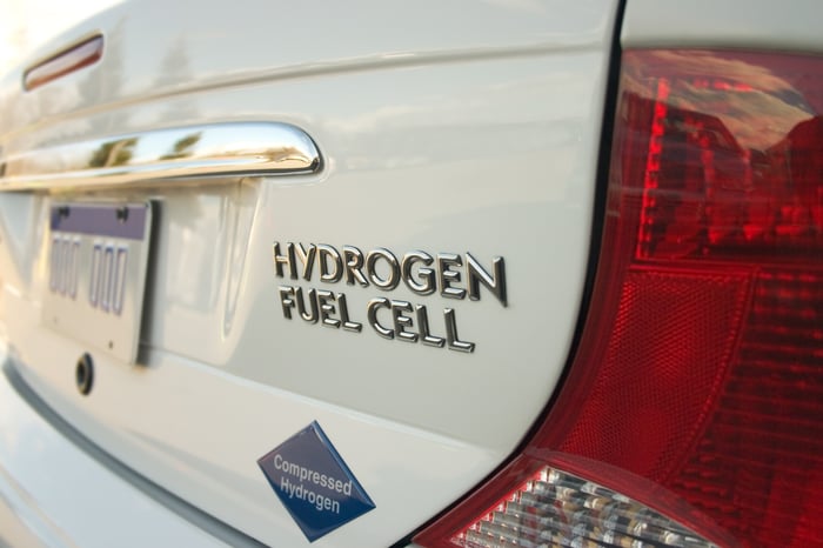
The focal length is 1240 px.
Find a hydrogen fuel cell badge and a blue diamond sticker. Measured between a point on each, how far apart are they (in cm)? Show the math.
Hydrogen fuel cell badge: pixel (385, 279), depth: about 87.5 cm
Blue diamond sticker: pixel (314, 482), depth: about 95.0 cm
Gap across the image: about 16.5 cm
Depth gap = 95.0 - 87.5 = 7.5 cm
Distance = sqrt(gap across the image^2 + depth gap^2) = sqrt(16.5^2 + 7.5^2) = 18.1 cm
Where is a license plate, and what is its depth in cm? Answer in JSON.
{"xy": [98, 274], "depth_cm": 122.3}
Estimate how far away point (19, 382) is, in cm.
142.3
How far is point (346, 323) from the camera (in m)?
0.91
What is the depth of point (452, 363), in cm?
84.6
